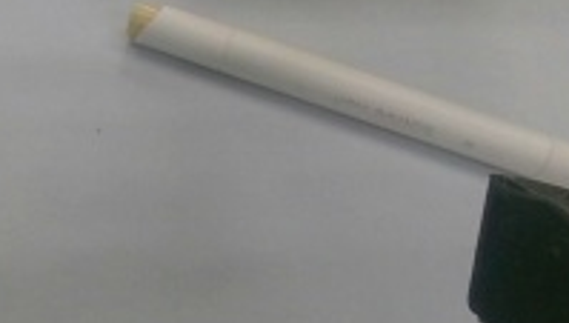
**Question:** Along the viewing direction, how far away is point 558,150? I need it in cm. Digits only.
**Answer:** 18.5

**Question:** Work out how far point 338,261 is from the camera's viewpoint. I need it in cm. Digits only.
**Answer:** 15.9

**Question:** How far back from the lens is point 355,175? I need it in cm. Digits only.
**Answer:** 17.5

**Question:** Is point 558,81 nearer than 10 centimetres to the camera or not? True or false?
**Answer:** false

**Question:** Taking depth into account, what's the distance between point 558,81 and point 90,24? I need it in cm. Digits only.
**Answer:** 14.7

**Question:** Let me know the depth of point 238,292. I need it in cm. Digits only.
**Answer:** 14.7

